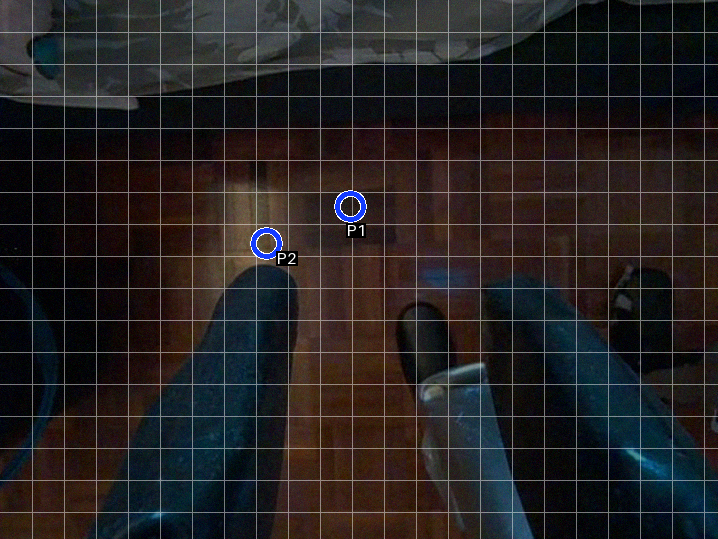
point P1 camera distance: 67.2 cm
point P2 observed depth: 68.1 cm
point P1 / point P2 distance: 13.0 cm
